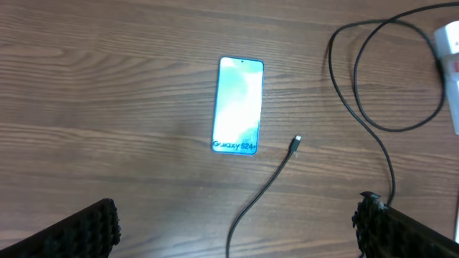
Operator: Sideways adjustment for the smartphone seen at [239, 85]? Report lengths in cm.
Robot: Estimate: 1.6 cm to the right.
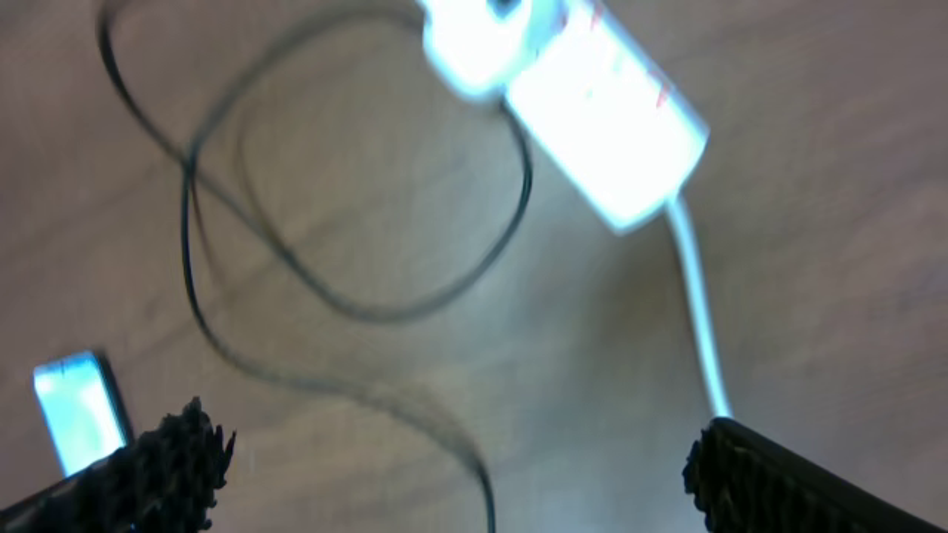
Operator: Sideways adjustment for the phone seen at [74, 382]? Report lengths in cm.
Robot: Estimate: 31.8 cm to the left.
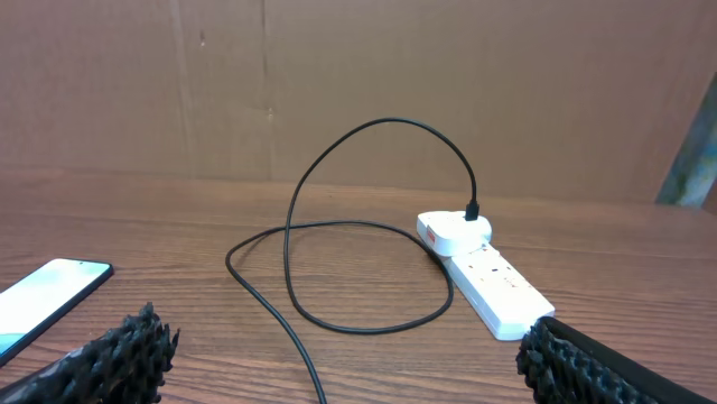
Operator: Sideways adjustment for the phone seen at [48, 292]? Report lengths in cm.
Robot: Estimate: 30.3 cm to the left.
